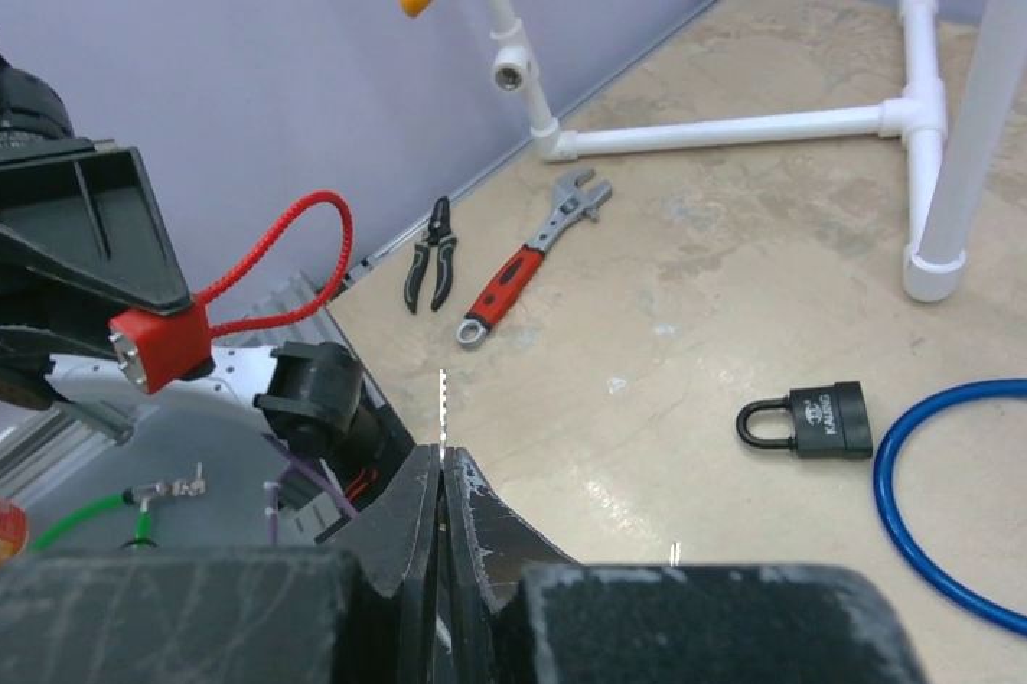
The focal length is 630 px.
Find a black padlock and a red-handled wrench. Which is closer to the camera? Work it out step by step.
Black padlock: pixel (832, 436), depth ≈ 44.8 cm
Red-handled wrench: pixel (577, 202), depth ≈ 68.7 cm
Depths: 44.8 < 68.7
Answer: black padlock
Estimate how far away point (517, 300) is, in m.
0.66
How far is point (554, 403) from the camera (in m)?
0.58
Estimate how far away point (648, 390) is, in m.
0.55
